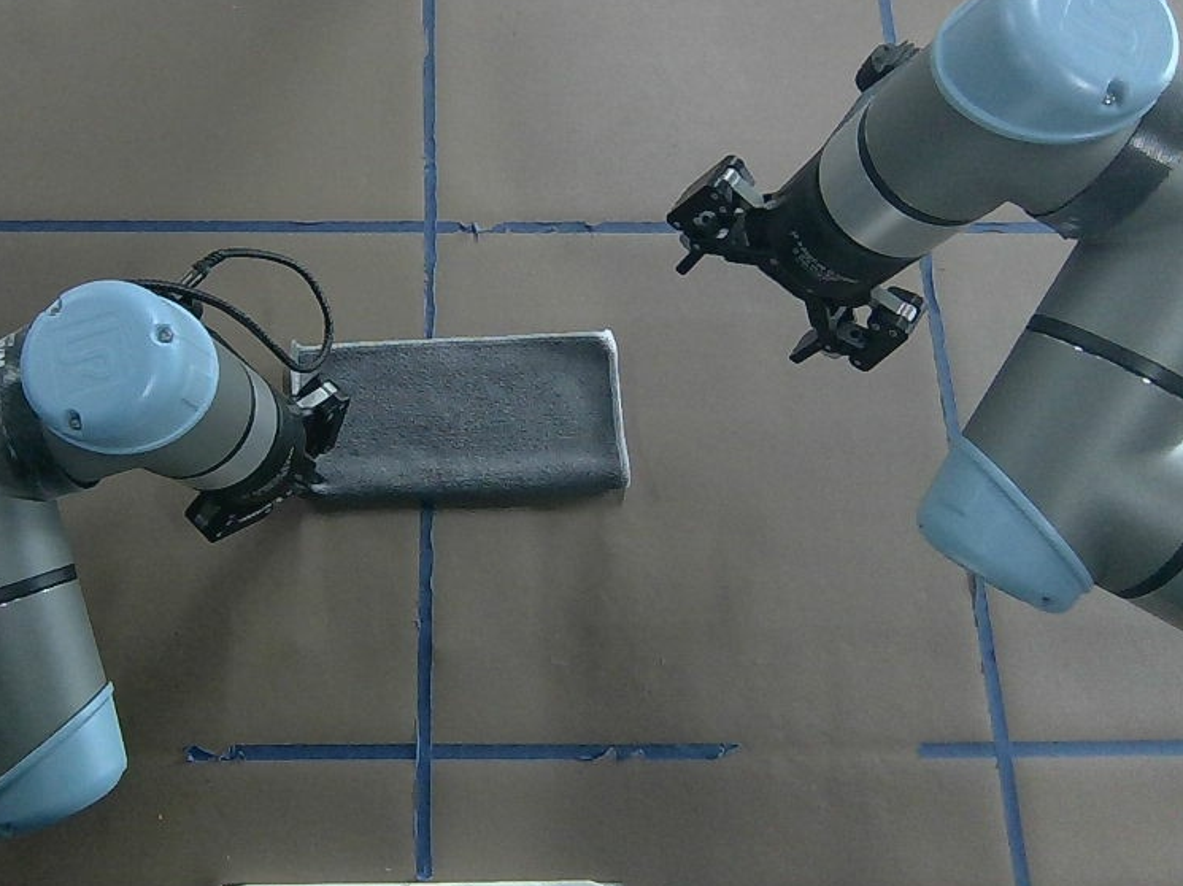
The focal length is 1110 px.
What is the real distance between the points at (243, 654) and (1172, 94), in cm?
63.3
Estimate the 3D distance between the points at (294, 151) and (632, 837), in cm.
58.1
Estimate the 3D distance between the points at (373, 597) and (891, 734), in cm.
37.0
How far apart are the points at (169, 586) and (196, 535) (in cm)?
4.0
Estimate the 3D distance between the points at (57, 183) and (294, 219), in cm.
19.7
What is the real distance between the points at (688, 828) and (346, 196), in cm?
53.5
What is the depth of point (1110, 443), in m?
0.450
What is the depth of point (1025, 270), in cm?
88.9
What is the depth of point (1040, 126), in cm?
42.5
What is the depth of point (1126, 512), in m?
0.451
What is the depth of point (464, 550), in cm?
80.2
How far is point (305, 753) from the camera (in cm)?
75.7
